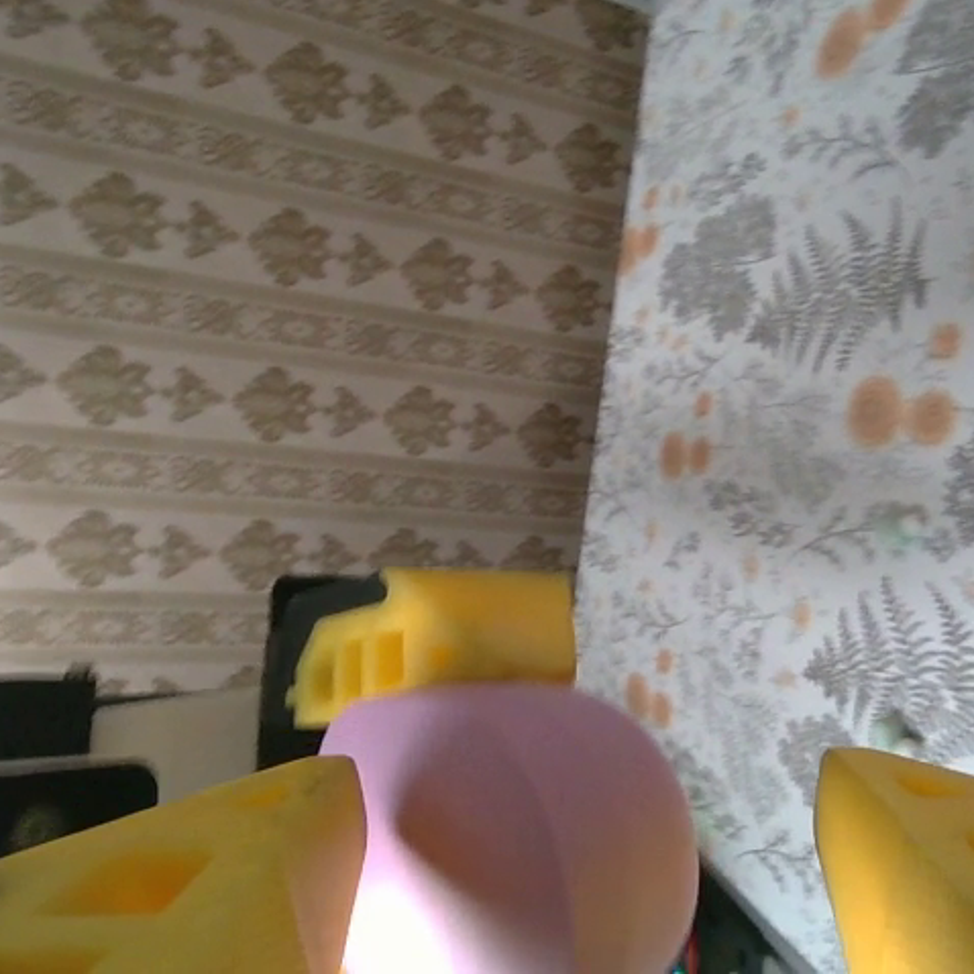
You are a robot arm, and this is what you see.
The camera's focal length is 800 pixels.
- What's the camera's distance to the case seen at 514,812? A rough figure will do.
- It's 9 cm away.
